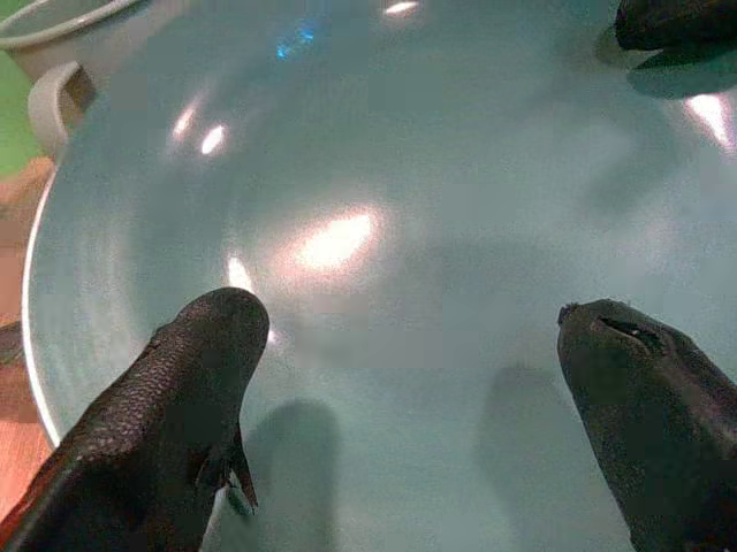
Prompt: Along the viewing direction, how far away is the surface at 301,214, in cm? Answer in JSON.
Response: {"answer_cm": 14.9}

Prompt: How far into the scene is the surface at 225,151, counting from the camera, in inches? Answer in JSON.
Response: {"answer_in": 6.4}

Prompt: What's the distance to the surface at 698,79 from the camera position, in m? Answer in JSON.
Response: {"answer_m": 0.137}

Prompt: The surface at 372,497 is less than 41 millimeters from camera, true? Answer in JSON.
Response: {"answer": false}

